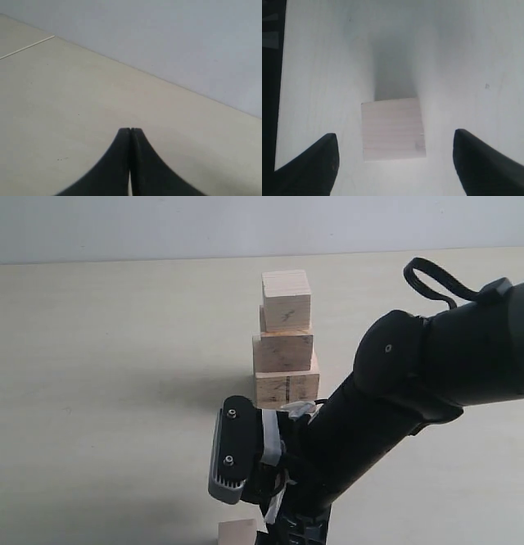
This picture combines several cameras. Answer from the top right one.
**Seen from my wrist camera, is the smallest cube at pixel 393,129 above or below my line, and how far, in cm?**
Up: 0.5 centimeters

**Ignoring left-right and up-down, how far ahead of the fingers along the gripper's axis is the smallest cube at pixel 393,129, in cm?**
About 1.2 centimeters

